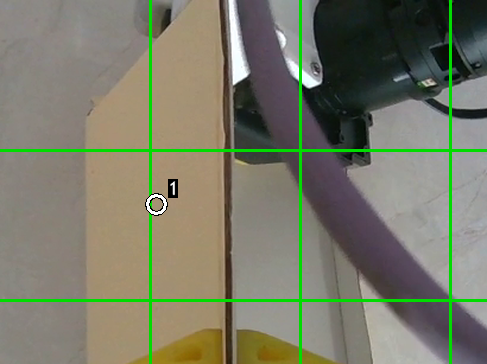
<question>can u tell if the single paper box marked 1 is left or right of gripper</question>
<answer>left</answer>
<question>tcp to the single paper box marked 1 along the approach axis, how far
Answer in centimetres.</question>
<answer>5.5 centimetres</answer>
